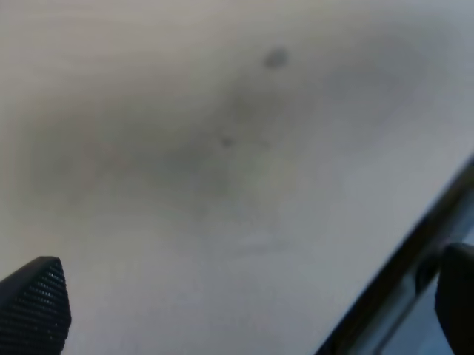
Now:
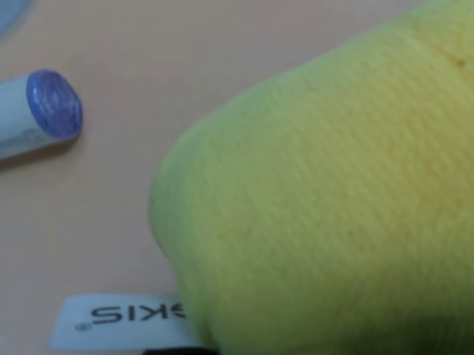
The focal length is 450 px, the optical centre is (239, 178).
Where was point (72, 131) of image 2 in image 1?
out of view
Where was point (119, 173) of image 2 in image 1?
[7, 53]
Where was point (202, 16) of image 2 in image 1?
out of view
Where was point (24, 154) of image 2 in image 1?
out of view
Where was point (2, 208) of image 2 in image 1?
out of view
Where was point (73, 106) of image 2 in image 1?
out of view
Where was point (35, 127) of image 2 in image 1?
out of view
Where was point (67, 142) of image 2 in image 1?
out of view
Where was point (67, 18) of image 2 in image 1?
out of view
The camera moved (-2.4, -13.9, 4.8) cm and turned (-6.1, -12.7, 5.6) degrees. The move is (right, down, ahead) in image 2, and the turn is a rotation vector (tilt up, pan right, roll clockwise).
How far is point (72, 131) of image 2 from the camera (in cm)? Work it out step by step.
In image 1: out of view, so can't triangulate
Depth by eye ≈ 39.2 cm
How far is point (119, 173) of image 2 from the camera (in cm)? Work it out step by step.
In image 1: (7, 53)
Lens distortion: small
With the camera's turn undone = (7, 53) rotated by (6.1, 12.7, -5.6) degrees = (104, 31)
Disparity in y = 31 − 173 = -142 px
Pixels from centre = 31 − 178 = -147 px
Depth = (focal length × move down − pixels from centre × move ahead) ÷ disparity = (450 × (-13.9) − (-147) × 4.8) ÷ (-142) = (-6255 − (-705.6)) ÷ (-142) = -5549.4 ÷ (-142) = 39.1 cm
